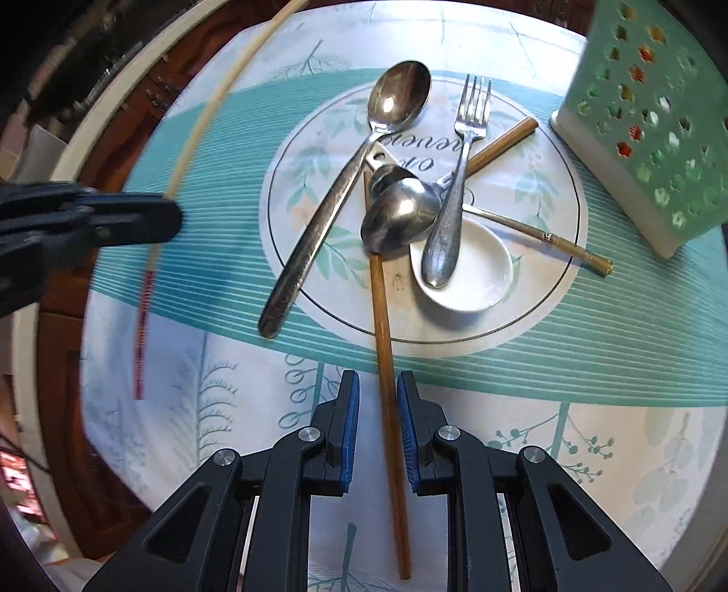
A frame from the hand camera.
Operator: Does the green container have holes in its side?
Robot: Yes, the green container's side is dotted with holes.
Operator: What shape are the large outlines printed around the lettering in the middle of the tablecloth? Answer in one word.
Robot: Circular
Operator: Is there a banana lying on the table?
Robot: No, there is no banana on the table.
Operator: Can you tell how far point (x=194, y=191) is from the camera?
Robot: 163 millimetres
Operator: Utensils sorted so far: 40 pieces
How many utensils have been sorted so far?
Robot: So far, 40 pieces have been sorted.
Operator: Is the separation between the brown chopstick at (x=385, y=319) and the camera under 87 millimetres?
Robot: no
